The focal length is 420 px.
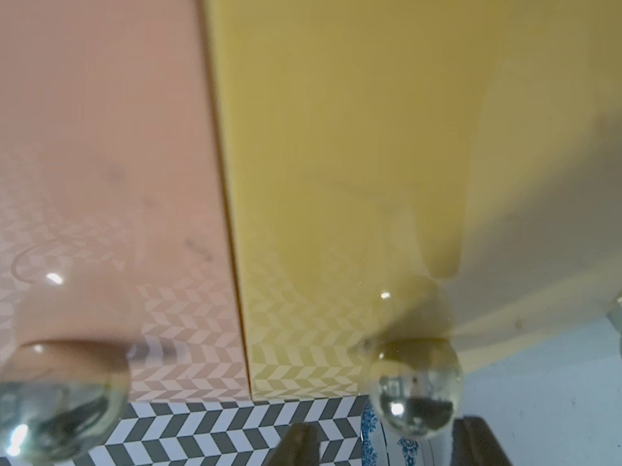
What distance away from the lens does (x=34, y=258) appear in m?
0.061

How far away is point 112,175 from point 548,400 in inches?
10.18

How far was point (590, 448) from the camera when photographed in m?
0.207

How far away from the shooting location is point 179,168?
0.047m

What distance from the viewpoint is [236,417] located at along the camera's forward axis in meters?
0.566

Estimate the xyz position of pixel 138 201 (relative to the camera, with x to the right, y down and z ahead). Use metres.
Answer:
(-0.020, -0.004, 0.051)

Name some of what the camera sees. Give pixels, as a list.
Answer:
- knob (419, 397)

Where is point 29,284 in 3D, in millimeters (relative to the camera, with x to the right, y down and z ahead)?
(-41, 7, 67)

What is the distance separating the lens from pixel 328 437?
1.875ft

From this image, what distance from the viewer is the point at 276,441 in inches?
22.20

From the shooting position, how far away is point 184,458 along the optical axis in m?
0.557

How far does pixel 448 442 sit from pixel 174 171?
1.253ft

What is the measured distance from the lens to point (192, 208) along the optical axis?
5.2cm

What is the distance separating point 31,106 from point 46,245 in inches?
0.84
